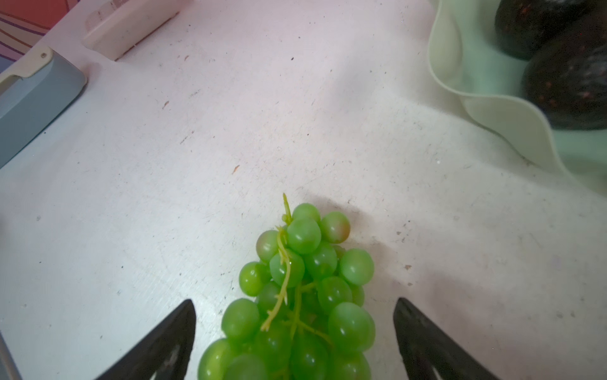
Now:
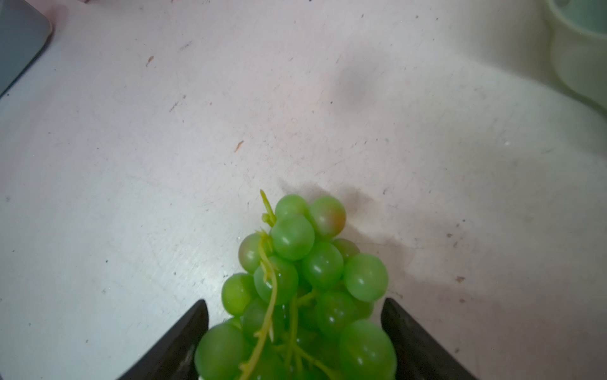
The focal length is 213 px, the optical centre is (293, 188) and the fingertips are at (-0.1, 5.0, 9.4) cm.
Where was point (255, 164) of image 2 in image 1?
[248, 183]
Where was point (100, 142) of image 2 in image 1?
[121, 169]
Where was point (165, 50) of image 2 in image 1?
[178, 96]
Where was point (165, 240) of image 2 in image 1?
[173, 247]
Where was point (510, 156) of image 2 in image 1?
[441, 171]
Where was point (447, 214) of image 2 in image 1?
[397, 217]
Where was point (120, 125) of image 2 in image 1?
[139, 155]
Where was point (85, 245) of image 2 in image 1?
[104, 254]
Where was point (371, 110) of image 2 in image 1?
[338, 140]
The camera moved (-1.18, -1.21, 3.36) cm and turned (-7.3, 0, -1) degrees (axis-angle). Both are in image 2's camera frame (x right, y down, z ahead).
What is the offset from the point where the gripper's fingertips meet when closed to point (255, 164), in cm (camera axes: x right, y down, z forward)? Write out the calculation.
In image 1: (248, 183)
Lens distortion: small
Without the rotation = (248, 183) rotated by (7.3, 0, 1) degrees = (248, 155)
Shift in y = 155 - 164 = -9 px, too small to triangulate
Estimated depth: about 14.3 cm
Right of the camera = (x - centre x) * depth / focal length = (255 - 293) * 14.3 / 213 = -2.6 cm
Down from the camera = (y - centre y) * depth / focal length = (164 - 188) * 14.3 / 213 = -1.6 cm
Offset = (right, down, depth) - fingertips = (-2.6, -1.6, 14.3) - (-0.1, 5.0, 9.4) = (-2.5, -6.6, 4.9) cm
Would the fingertips close on that exact spot? no
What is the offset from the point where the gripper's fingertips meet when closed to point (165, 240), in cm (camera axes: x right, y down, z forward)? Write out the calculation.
In image 1: (173, 247)
Lens distortion: small
Without the rotation = (173, 247) rotated by (7.3, 0, 1) degrees = (175, 217)
Shift in y = 217 - 240 = -23 px
Pixels from centre = 217 - 188 = 29 px
Depth = (focal length * move down - pixels from centre * move ahead) / shift = (213 * (-1.21) - 29 * 3.36) / (-23) = (-257.73 - 97.44) / (-23) = -355.17 / (-23) = 15.4 cm
Right of the camera: about -9.2 cm
Down from the camera: about 3.5 cm
Offset = (right, down, depth) - fingertips = (-9.2, 3.5, 15.4) - (-0.1, 5.0, 9.4) = (-9.1, -1.5, 6.0) cm
Would the fingertips close on that exact spot? no
